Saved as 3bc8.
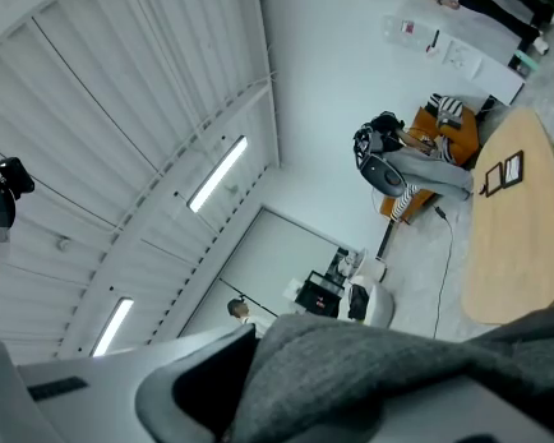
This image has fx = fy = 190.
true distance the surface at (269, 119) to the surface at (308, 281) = 2.58 m
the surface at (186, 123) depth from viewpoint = 1.74 m
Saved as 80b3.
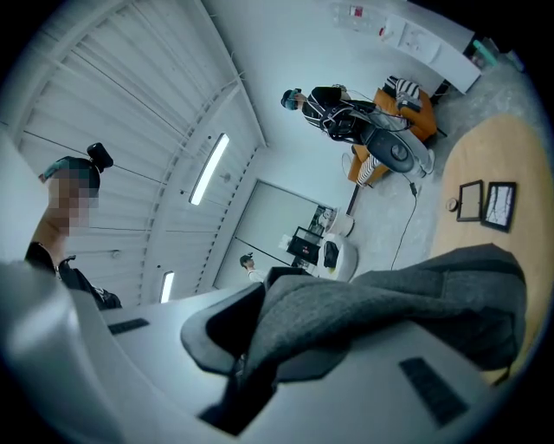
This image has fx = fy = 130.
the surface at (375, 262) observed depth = 1.19 m
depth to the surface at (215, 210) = 2.72 m
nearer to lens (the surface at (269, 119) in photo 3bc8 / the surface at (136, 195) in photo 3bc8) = the surface at (136, 195) in photo 3bc8
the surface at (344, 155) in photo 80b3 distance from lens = 2.28 m
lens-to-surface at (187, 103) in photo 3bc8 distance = 1.63 m
